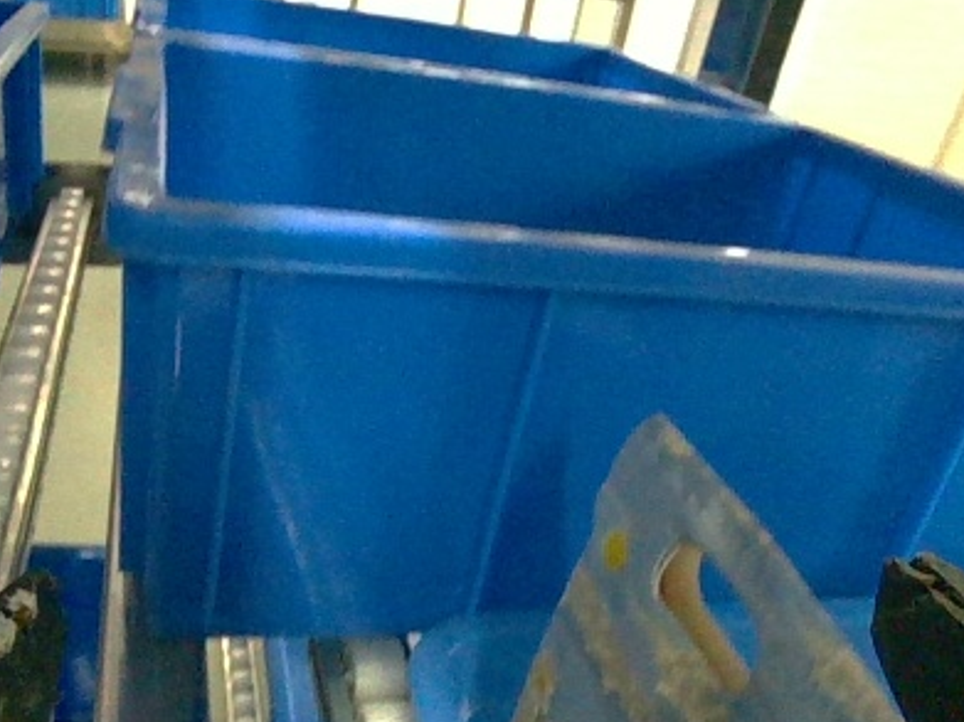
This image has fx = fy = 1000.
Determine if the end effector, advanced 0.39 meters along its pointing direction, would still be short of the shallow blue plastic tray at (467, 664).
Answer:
No
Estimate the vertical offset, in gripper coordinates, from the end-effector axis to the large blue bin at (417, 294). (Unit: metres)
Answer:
The gripper should go 0.064 meters down.
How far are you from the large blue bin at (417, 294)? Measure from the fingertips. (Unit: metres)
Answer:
Estimated at 0.212 meters.
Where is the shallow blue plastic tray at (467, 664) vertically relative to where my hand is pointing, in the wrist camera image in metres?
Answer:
0.211 meters down in the wrist view.
